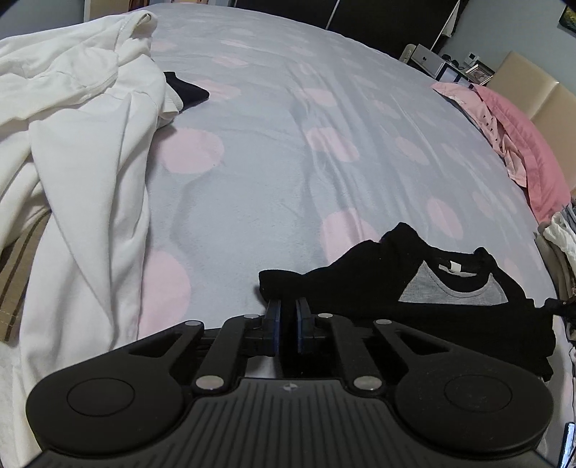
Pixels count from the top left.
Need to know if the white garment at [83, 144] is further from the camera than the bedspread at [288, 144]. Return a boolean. false
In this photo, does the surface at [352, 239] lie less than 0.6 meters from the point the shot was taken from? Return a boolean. true
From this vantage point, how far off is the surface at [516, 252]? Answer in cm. about 36.3 centimeters
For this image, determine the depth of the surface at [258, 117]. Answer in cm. about 30.6 centimeters
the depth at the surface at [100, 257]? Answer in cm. about 11.3 centimeters
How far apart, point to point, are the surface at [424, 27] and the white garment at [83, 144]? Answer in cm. about 252.2 centimeters
